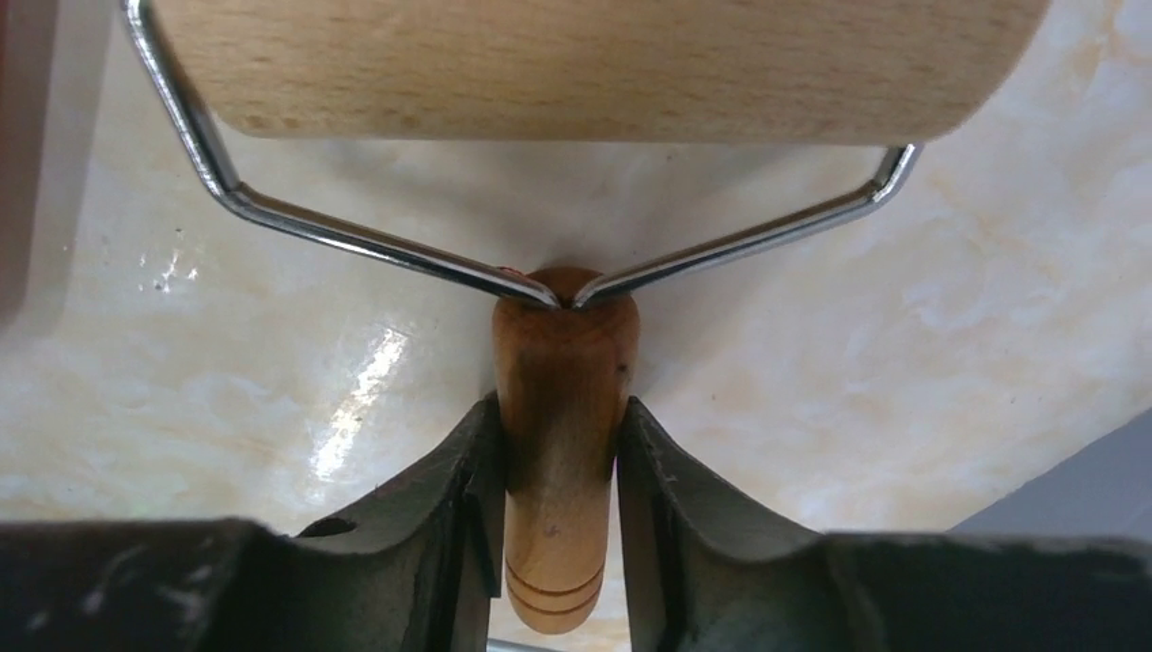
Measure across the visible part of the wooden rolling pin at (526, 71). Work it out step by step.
Real size ≈ 9.0 cm
Edges: (186, 71), (1008, 71)
Size in the image = 1008 - 186 = 822 px
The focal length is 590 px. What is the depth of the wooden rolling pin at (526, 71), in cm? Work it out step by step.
Distance from the camera = focal length * real size / size in the image = 590 * 9.0 / 822 = 6.5 cm
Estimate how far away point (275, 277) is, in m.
0.120
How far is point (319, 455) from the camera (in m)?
0.155
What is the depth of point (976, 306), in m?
0.143
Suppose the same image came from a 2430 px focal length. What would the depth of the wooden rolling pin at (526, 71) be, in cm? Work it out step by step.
Distance from the camera = focal length * real size / size in the image = 2430 * 9.0 / 822 = 26.6 cm
